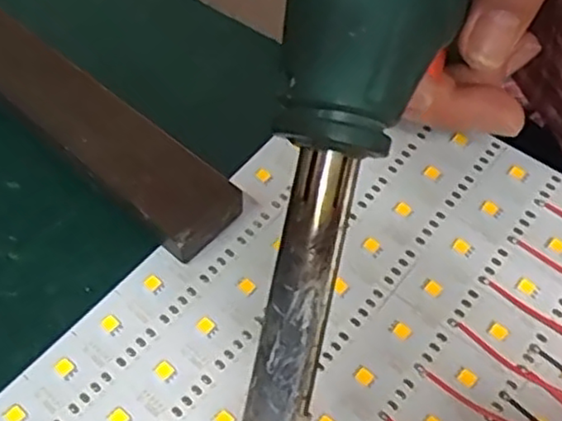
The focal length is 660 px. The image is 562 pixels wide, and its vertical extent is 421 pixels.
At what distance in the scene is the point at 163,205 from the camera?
217 mm

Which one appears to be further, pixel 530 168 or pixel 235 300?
pixel 530 168

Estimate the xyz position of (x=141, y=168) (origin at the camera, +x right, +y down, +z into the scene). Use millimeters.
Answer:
(-48, -14, 224)

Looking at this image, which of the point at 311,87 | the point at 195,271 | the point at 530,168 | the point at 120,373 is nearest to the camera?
the point at 311,87

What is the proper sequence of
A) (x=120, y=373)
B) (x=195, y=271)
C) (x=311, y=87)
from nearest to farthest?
(x=311, y=87), (x=120, y=373), (x=195, y=271)

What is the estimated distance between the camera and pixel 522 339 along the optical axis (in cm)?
21.3

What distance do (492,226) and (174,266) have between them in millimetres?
110

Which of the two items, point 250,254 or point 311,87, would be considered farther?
point 250,254

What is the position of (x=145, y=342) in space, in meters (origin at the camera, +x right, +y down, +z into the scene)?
(-0.043, 0.042, 0.207)

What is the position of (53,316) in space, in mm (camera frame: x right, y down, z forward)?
(-74, 34, 209)

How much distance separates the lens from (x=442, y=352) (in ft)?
0.69

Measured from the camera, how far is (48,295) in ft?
0.70

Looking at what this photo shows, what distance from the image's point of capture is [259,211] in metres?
0.24

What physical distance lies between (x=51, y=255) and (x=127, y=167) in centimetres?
4.0

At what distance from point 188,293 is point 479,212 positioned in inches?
4.15

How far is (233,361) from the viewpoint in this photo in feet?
0.67

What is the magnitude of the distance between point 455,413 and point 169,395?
0.09 meters

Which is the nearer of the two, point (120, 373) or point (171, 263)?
point (120, 373)

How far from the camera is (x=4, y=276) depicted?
21.7 cm

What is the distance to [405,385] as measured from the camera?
20.4 centimetres

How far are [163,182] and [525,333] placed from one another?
0.13 m

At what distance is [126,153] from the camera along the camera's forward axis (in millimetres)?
228

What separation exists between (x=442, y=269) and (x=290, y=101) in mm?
107
